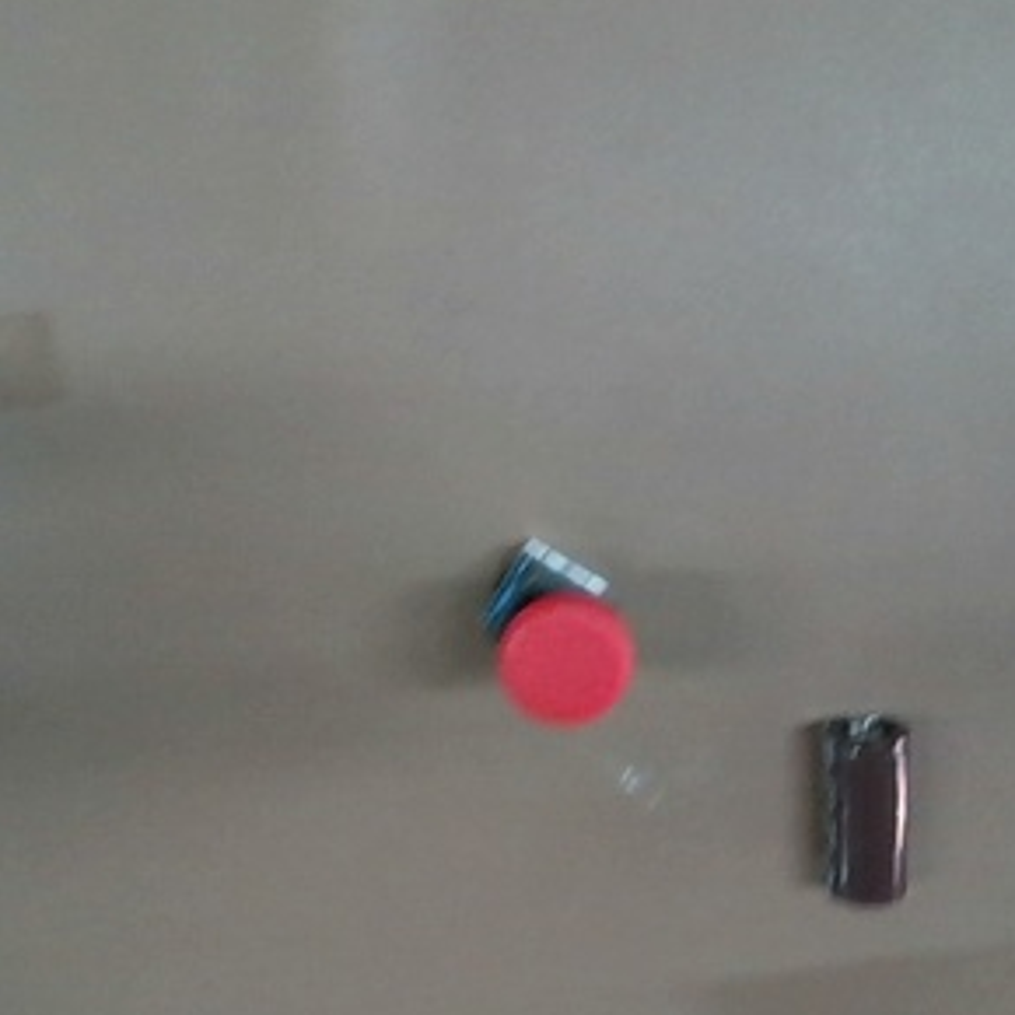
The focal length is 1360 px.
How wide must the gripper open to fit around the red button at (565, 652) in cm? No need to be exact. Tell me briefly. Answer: The red button at (565, 652): about 4 cm.
